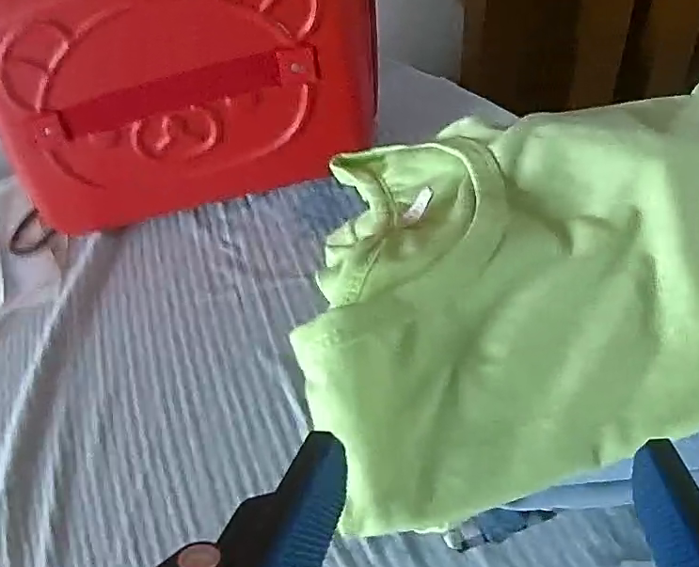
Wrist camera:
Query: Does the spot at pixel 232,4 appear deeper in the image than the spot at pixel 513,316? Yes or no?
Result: yes
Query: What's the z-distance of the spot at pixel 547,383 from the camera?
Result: 0.207m
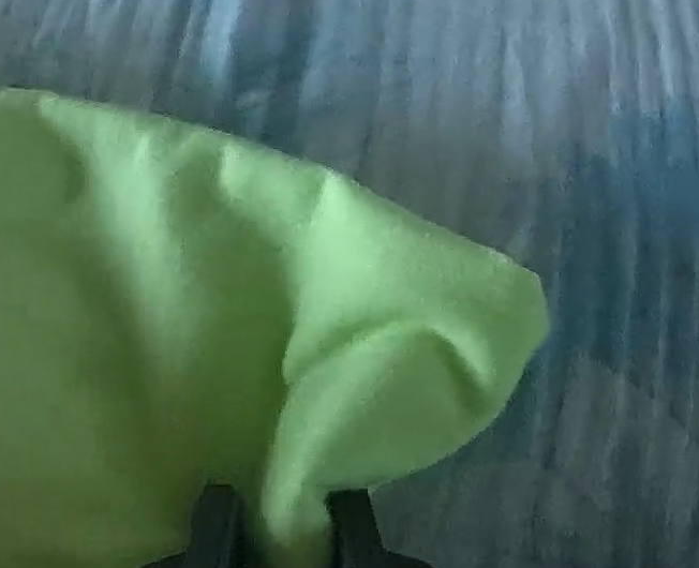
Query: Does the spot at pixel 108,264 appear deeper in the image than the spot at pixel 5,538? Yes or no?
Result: yes
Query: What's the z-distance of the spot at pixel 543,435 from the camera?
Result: 0.122m
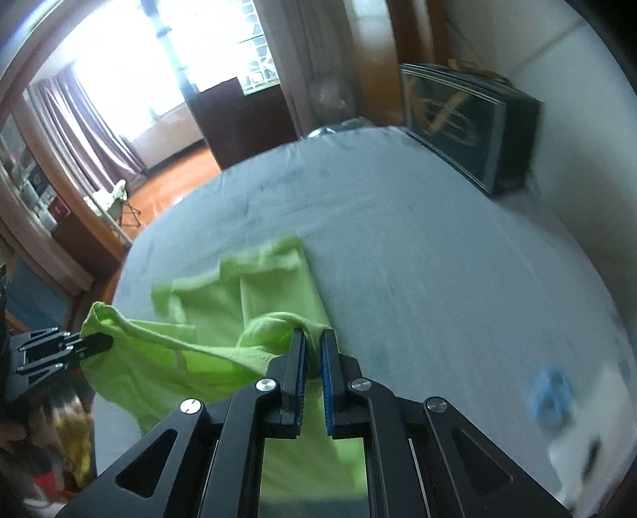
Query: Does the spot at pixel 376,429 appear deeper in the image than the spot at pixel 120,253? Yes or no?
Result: no
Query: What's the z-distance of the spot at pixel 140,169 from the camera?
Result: 3.064m
